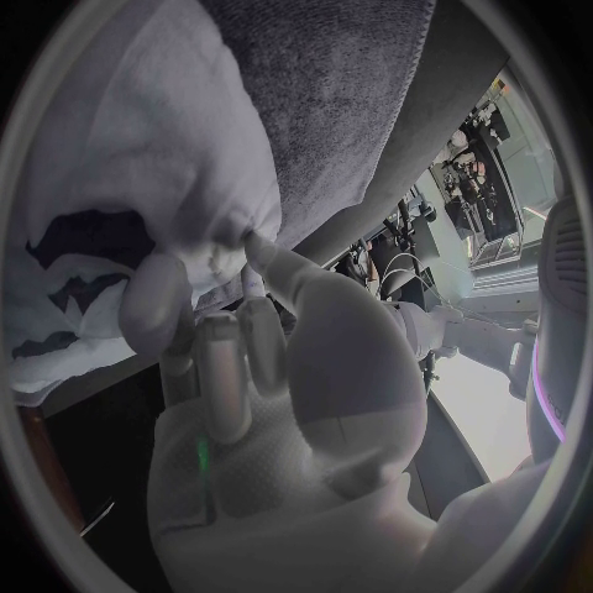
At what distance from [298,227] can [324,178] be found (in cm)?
5.6

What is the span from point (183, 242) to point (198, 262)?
0.025 metres

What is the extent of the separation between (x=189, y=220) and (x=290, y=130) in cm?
5.6

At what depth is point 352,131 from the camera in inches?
2.89

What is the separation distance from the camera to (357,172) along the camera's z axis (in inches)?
4.62

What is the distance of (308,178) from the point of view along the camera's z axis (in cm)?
9.7

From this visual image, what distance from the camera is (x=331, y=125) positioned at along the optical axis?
0.065m

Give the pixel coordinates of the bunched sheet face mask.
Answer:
(143,137)

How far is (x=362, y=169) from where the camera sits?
11.7 centimetres

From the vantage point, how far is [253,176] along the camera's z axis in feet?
0.228

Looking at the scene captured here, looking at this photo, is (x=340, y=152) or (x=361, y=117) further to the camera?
(x=340, y=152)

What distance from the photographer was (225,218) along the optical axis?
3.24 inches

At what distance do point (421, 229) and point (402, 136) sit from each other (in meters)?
1.342

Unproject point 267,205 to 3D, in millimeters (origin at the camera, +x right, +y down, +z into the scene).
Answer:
(-15, -44, 97)

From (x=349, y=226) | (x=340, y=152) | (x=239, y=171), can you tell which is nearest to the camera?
(x=239, y=171)

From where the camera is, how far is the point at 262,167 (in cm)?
6.8

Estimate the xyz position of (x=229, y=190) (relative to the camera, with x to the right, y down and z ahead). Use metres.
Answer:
(-0.029, -0.039, 0.068)
